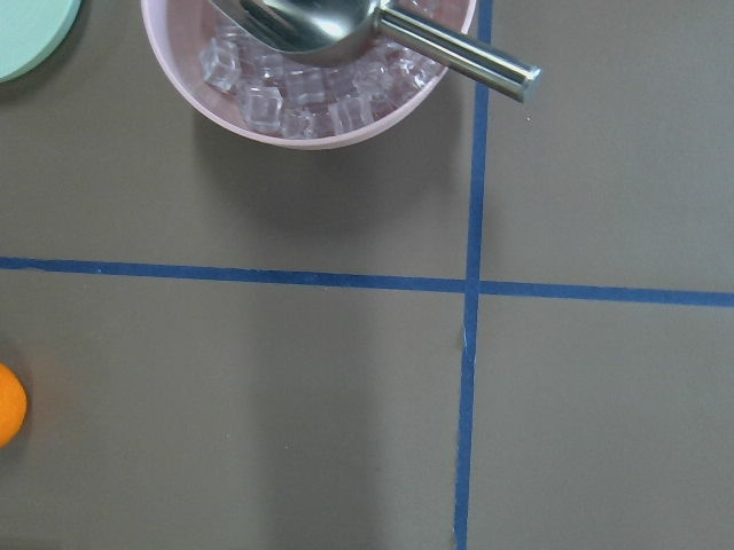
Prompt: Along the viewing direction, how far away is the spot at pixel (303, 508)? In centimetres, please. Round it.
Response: About 40 centimetres

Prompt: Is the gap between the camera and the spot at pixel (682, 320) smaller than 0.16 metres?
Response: No

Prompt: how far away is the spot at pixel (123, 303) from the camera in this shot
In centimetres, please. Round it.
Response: About 42 centimetres

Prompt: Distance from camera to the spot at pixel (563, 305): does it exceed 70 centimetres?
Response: No

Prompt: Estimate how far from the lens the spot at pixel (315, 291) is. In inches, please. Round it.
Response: About 16 inches

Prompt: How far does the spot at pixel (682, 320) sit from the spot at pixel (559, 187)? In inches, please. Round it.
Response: About 5 inches

